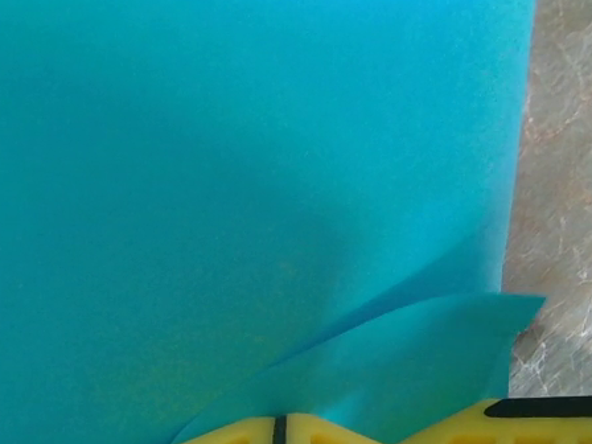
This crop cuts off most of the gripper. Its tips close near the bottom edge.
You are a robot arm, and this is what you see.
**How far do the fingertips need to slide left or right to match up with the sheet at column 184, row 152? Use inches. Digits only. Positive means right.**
-0.4

